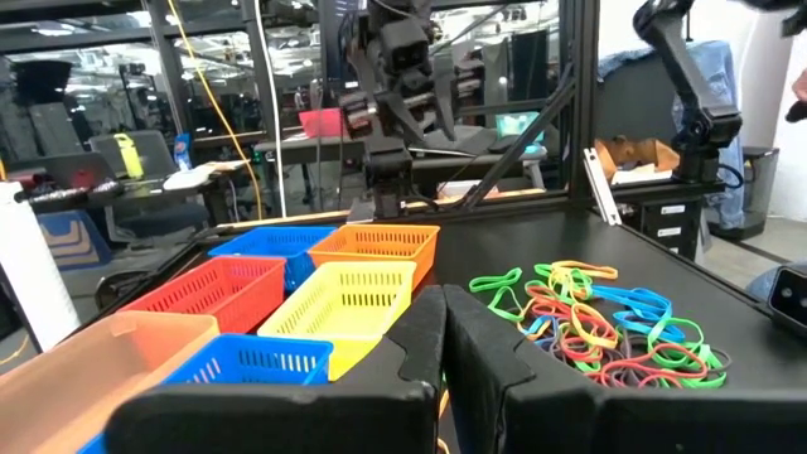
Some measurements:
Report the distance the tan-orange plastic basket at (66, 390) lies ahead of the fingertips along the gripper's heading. About 180 millimeters
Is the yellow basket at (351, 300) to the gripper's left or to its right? Left
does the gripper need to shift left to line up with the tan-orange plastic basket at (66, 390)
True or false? True
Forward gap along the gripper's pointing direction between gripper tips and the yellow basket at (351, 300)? About 328 millimeters
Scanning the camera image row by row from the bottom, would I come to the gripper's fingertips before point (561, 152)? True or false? True
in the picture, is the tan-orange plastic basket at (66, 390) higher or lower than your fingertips Lower
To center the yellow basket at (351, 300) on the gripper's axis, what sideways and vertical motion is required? Left by 77 millimeters, down by 186 millimeters
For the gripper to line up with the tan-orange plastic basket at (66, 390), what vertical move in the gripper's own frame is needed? Down by 190 millimeters
